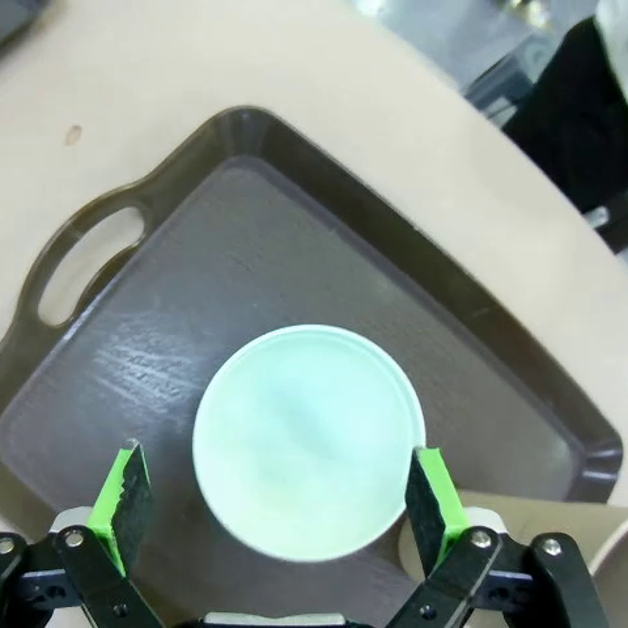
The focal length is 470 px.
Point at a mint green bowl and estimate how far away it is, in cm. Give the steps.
Position in the image: (308, 438)
Edge pixels: (269, 555), (343, 328)
Size in the image = √((343 − 269)² + (555 − 328)²) = 239 px
Real size ≈ 11.2 cm
Depth = focal length × real size / size in the image = 470 × 11.2 / 239 = 22.0 cm
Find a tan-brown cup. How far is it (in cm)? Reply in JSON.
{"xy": [618, 556], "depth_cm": 16.4}
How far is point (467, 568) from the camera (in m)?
0.081
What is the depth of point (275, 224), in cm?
28.9
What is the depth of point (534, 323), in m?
0.311
